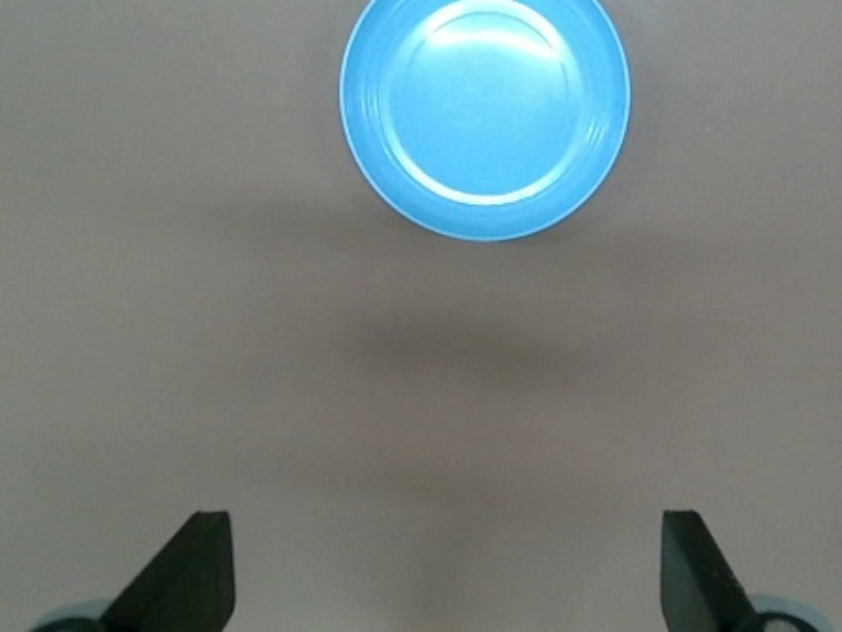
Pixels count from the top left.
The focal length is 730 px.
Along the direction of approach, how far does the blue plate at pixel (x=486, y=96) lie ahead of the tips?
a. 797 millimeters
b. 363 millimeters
b
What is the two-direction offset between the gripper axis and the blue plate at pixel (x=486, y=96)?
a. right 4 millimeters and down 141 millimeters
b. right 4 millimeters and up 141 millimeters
b
